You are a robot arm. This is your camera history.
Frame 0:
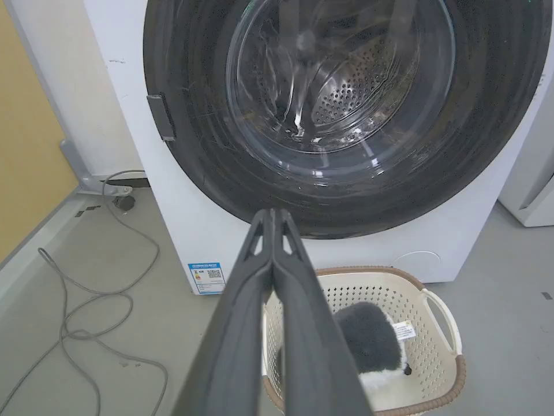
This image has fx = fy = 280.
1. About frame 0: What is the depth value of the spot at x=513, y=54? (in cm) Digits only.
31.7
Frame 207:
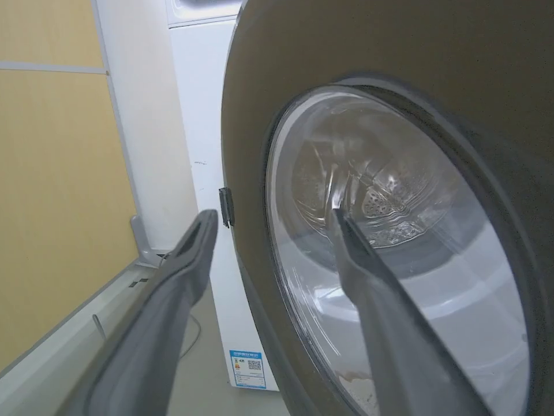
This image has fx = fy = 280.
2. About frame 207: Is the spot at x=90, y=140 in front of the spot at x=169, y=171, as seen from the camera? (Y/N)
Y
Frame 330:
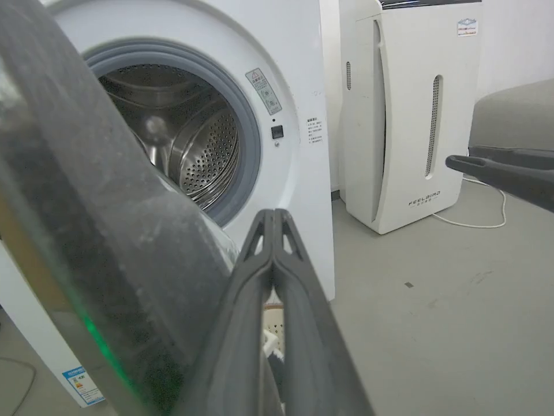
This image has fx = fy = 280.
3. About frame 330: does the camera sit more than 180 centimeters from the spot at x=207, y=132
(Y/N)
N
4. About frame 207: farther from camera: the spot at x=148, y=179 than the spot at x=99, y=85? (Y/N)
Y
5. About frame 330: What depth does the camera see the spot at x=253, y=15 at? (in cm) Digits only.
41.1
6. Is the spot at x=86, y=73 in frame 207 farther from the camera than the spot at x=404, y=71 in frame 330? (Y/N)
Y
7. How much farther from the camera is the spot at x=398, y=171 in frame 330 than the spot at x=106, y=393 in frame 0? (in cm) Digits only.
32.2
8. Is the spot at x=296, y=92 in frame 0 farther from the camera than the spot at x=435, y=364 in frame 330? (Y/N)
N
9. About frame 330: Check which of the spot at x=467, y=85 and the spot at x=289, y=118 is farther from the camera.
spot at x=467, y=85
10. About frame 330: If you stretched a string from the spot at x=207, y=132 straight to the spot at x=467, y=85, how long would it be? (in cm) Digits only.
81.2
